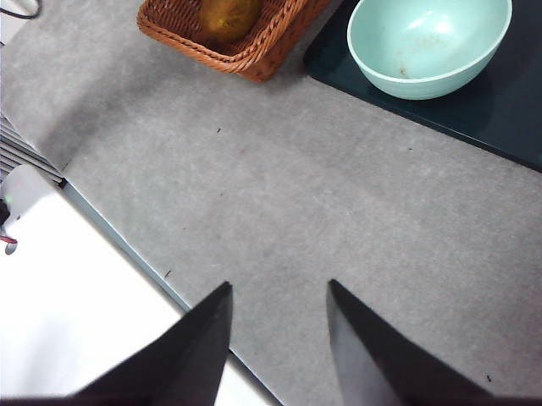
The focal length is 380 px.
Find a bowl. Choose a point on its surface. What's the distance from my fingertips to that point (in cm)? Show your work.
Where the fingertips would meet: at (280, 293), depth ≈ 12.3 cm
Bowl: at (418, 50), depth ≈ 35.3 cm
Ahead = object depth − fingertip depth = 35.3 − 12.3 = 23.0 cm
Right of the fingertips ≈ 12.9 cm
Down from the fingertips ≈ -16.9 cm
Straight-line distance = √(ahead² + right² + down²) = √(23.0² + 12.9² + (-16.9)²) = 31.3 cm
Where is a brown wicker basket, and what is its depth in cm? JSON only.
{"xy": [170, 21], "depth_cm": 45.3}
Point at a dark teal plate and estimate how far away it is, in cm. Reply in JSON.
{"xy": [494, 113], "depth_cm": 30.8}
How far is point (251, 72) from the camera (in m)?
0.387
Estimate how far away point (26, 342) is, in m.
0.395
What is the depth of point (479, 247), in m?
0.280
